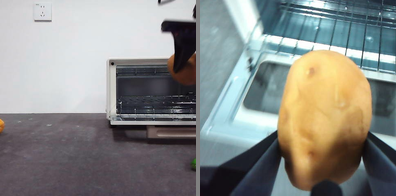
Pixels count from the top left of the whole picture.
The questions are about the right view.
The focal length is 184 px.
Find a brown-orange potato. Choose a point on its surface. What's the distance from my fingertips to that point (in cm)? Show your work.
Where the fingertips would meet: at (325, 141), depth ≈ 12.3 cm
Brown-orange potato: at (325, 118), depth ≈ 8.8 cm
Forward = object depth - fingertip depth = 8.8 - 12.3 = -3.5 cm
Right of the fingertips ≈ 0.0 cm
Down from the fingertips ≈ -1.9 cm
Straight-line distance = √(forward² + right² + down²) = √((-3.5)² + 0.0² + (-1.9)²) = 4.0 cm
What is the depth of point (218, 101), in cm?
30.0
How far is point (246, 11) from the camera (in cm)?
25.5
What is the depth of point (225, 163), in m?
0.081
